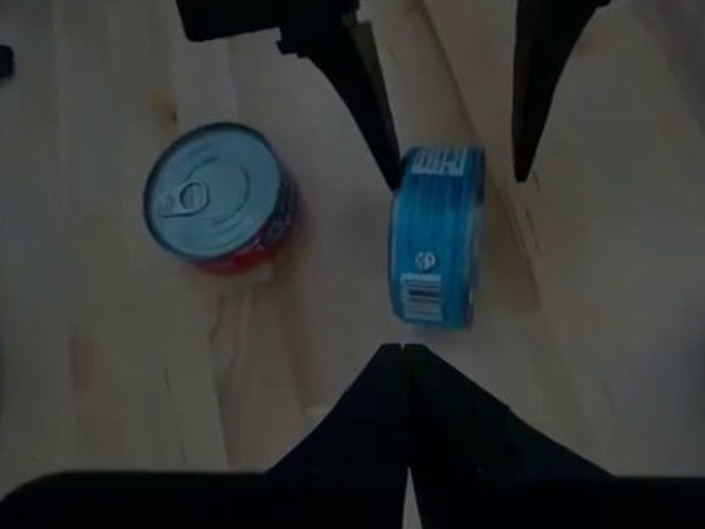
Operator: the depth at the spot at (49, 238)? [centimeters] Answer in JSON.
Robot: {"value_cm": 35}
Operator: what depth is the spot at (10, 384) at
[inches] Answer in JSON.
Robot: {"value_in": 13}
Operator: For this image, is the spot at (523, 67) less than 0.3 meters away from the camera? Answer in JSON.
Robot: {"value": true}
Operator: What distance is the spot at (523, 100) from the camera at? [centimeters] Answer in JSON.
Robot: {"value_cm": 20}
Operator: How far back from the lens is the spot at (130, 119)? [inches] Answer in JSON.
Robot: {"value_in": 14}
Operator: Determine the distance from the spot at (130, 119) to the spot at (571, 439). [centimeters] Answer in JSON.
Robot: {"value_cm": 35}
